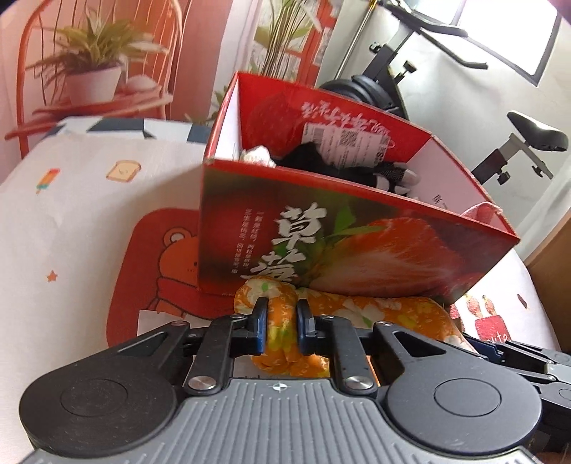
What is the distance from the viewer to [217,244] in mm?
172

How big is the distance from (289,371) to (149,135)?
0.399m

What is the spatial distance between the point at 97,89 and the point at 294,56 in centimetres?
58.3

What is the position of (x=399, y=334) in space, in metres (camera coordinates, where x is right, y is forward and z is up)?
(0.044, 0.087, -0.034)

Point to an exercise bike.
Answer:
(537, 133)

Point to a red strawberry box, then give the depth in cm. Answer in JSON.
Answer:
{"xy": [357, 242], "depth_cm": 17.9}

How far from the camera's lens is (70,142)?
30.8 cm

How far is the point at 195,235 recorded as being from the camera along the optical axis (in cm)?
26.0

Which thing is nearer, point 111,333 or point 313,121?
point 111,333

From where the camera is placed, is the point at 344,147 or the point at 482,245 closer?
the point at 482,245

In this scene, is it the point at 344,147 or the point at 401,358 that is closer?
the point at 401,358

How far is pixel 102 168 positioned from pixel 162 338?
12.25 inches

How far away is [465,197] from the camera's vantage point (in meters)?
0.276

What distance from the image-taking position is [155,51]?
1.542 ft

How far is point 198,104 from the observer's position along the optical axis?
66.2 cm

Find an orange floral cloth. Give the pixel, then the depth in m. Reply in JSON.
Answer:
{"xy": [375, 314], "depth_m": 0.207}

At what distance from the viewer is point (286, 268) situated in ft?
0.640

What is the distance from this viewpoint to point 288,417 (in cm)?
4.9

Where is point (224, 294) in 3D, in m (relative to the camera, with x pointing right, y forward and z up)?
(-0.048, 0.221, -0.045)

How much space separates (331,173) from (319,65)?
0.675m
